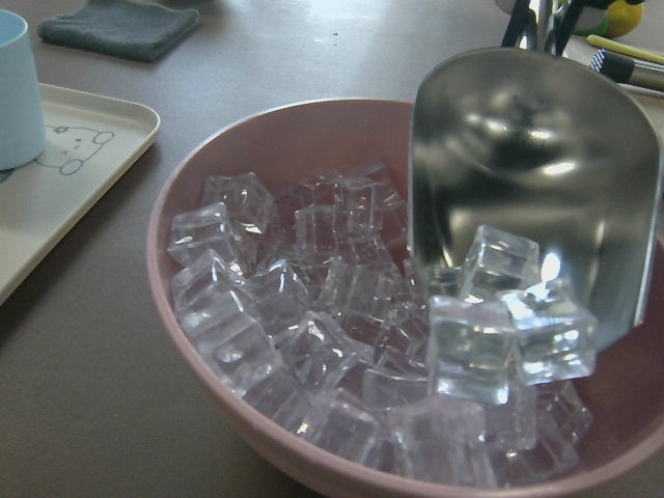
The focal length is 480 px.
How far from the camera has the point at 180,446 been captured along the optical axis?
21.1cm

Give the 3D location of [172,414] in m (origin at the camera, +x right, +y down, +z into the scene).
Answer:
(-0.073, 0.074, 0.221)

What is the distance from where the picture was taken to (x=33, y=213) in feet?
0.982

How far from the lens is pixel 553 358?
152 mm

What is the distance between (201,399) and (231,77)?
34.0 centimetres

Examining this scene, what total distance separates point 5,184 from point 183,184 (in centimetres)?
20.1

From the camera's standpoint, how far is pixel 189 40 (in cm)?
51.7

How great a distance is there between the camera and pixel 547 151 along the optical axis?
20.8 cm

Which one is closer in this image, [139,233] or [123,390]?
[123,390]

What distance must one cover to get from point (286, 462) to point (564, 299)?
108 mm

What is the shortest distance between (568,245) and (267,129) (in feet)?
0.475

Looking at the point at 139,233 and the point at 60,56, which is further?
the point at 60,56

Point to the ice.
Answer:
(311, 311)

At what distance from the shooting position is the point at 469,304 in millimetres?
162

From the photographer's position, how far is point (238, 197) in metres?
0.209

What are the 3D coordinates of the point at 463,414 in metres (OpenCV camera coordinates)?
(0.038, 0.048, 0.142)

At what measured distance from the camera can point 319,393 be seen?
0.154 m

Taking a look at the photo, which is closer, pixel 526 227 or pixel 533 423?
pixel 533 423
